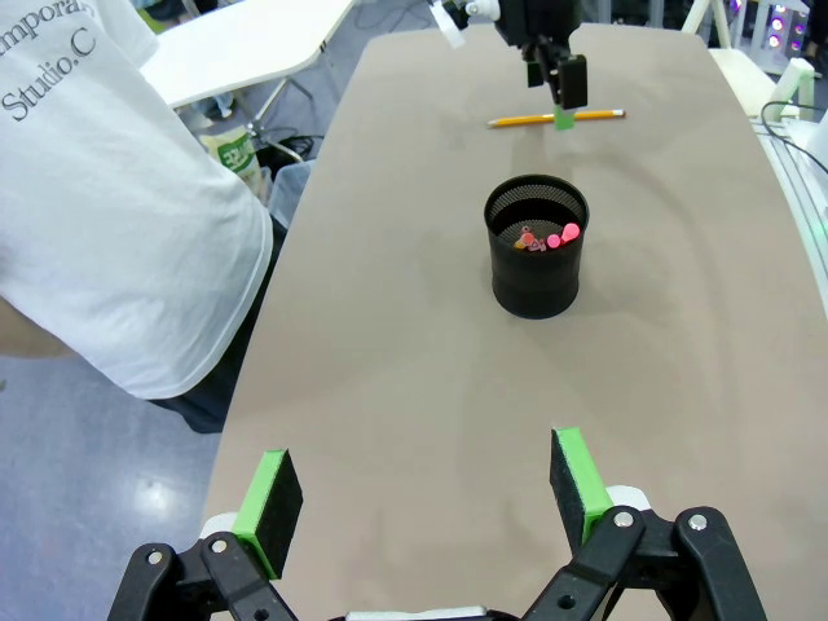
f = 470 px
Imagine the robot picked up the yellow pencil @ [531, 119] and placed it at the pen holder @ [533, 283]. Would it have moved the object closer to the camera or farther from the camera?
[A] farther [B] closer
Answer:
B
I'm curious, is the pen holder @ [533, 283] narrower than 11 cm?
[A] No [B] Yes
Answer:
B
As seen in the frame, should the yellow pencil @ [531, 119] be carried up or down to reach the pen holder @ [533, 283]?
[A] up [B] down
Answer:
B
